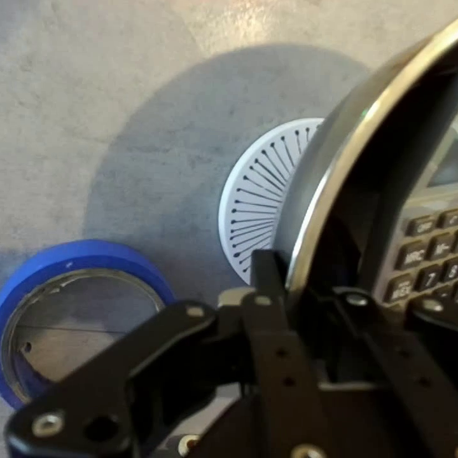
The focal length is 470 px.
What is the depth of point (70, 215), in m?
0.237
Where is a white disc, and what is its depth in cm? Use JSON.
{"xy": [256, 197], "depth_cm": 25.7}
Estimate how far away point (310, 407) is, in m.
0.080
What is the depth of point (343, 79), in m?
0.253
